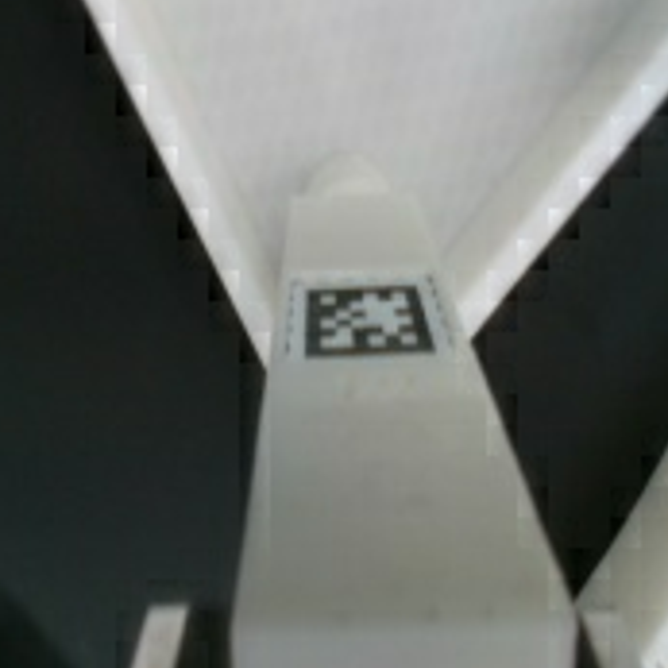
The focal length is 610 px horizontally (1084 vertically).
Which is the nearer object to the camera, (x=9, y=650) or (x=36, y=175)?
(x=36, y=175)

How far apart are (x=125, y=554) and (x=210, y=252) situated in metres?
0.07

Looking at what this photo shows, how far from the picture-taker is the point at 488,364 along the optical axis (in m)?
0.20

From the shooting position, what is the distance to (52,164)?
0.582 ft

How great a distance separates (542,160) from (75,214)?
0.450ft

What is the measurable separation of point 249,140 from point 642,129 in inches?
4.64

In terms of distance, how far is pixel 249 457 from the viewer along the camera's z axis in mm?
197

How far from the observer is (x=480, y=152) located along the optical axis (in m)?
0.18

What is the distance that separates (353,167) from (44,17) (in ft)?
0.29

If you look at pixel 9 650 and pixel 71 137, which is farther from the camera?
pixel 9 650

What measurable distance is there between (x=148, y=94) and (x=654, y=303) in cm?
15.6

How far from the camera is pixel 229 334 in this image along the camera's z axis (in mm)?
190

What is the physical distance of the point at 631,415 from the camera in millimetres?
199

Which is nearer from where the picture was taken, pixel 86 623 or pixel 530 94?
pixel 530 94

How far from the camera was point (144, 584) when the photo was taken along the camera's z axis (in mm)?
203

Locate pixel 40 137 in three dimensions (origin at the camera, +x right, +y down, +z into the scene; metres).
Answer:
(-0.084, -0.032, 0.176)

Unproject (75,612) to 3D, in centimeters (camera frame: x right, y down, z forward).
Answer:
(-8.6, 5.2, 20.4)

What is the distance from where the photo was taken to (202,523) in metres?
0.20

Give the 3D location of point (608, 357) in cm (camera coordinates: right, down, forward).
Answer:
(8.8, 0.4, 19.6)

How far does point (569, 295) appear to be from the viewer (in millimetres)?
192
